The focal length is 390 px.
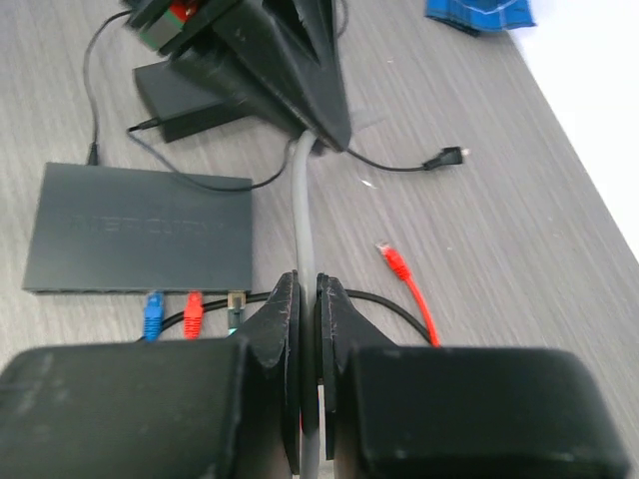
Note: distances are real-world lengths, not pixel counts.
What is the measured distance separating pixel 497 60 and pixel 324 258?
1.302 feet

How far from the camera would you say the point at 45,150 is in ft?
1.06

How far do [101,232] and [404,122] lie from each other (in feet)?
1.08

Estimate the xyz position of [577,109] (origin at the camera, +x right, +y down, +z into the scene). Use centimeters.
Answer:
(35.3, -17.9, 53.2)

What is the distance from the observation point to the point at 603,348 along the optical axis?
42.8 cm

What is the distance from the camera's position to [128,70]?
1.205 ft

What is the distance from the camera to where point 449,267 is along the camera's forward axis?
1.321 ft

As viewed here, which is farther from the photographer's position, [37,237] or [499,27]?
[499,27]

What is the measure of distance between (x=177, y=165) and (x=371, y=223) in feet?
0.63

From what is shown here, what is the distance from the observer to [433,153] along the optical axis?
44.6cm

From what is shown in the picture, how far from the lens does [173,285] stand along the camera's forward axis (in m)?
0.29

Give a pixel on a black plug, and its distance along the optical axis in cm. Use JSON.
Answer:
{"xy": [236, 304], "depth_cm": 31.0}

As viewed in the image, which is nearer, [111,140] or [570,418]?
[570,418]

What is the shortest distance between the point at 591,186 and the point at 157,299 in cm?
53.9

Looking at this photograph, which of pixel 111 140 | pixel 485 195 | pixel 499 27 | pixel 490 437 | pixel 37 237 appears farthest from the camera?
pixel 499 27

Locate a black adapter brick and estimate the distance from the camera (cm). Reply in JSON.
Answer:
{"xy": [190, 95], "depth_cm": 33.8}

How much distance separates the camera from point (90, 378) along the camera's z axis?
3.3 cm

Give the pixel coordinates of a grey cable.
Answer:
(303, 200)

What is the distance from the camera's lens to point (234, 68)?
0.16 meters

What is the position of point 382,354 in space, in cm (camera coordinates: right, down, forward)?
(0.6, 1.1, 3.6)

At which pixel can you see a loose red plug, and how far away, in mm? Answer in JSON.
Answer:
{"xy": [394, 259], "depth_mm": 373}

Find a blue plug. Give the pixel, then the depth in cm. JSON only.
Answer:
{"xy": [152, 311], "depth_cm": 29.1}
